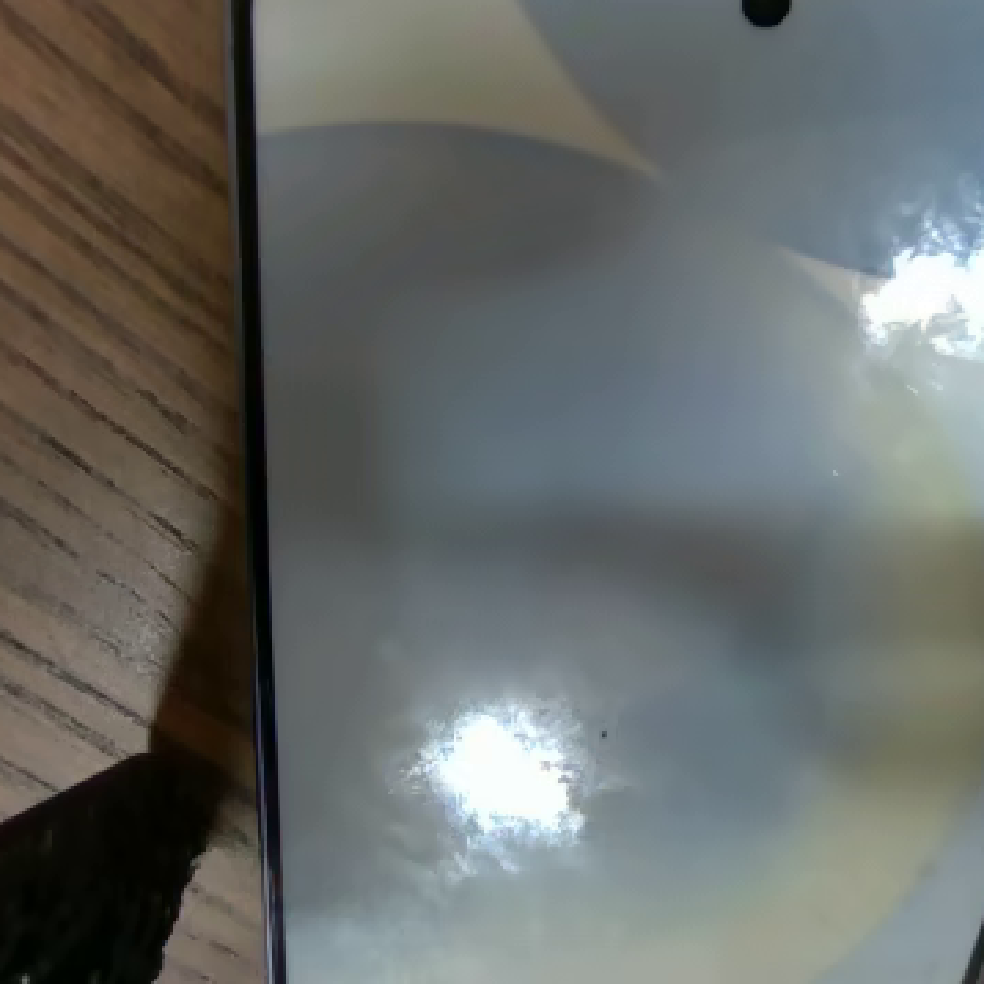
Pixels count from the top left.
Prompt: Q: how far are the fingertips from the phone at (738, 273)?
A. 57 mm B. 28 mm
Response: A. 57 mm

